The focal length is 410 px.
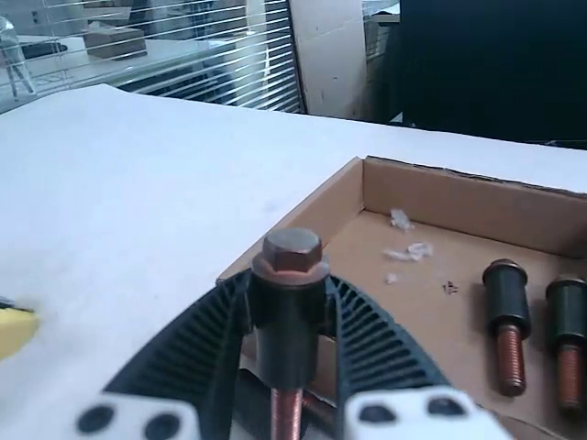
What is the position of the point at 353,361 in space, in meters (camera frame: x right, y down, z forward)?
(0.012, 0.031, 0.092)

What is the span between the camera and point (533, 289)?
0.841ft

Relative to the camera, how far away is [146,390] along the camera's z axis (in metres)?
0.083

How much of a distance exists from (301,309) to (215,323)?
0.025m

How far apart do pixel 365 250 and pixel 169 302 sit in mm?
135

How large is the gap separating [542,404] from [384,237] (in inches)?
5.50

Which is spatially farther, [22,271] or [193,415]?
[22,271]

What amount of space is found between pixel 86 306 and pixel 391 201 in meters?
0.225

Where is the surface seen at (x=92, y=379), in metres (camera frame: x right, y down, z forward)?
(-0.105, 0.081, 0.211)

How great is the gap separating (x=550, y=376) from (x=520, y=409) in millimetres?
28

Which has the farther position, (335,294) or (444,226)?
(444,226)

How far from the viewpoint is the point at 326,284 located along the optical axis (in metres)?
0.122

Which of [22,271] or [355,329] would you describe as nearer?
[355,329]

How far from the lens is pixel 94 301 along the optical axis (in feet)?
0.860

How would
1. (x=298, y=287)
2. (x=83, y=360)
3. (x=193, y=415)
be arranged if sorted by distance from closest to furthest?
1. (x=193, y=415)
2. (x=298, y=287)
3. (x=83, y=360)

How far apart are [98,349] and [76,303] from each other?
0.048 meters

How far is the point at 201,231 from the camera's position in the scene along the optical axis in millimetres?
330

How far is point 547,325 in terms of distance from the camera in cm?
22.7

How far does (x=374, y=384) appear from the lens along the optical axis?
0.084 meters

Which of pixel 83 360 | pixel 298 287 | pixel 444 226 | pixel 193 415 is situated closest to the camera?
pixel 193 415

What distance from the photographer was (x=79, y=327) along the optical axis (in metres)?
0.243

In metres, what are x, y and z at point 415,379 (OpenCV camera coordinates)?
(0.025, 0.033, 0.087)

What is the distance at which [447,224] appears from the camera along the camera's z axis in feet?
1.013
